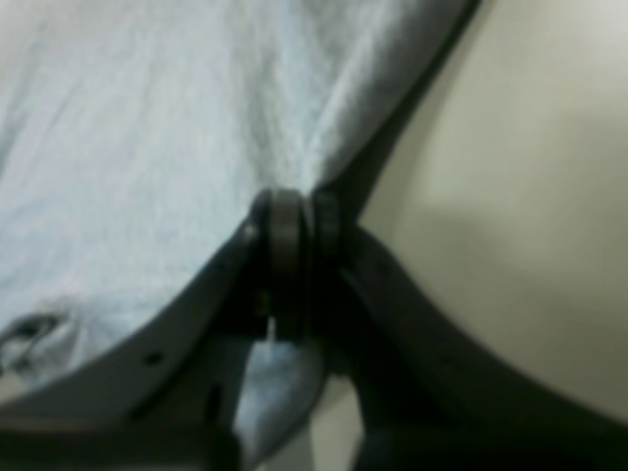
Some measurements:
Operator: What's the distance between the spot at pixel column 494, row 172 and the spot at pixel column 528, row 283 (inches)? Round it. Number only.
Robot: 1
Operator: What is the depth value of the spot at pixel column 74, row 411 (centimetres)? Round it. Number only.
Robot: 5
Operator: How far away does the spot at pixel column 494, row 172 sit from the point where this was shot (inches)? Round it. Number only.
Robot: 4
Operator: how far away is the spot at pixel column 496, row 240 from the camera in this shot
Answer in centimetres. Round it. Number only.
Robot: 9
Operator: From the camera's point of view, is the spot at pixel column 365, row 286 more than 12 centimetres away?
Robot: no
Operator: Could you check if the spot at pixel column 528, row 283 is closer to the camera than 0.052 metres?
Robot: no
